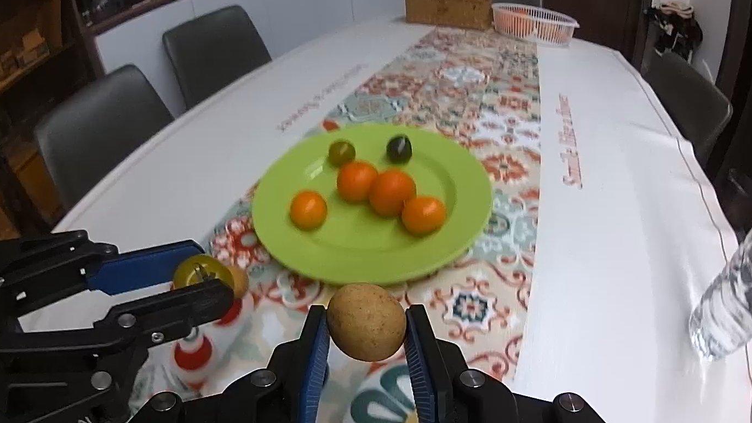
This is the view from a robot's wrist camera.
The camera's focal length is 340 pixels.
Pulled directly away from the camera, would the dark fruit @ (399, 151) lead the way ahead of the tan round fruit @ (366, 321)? yes
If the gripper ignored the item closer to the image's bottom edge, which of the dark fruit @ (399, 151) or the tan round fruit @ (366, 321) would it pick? the dark fruit
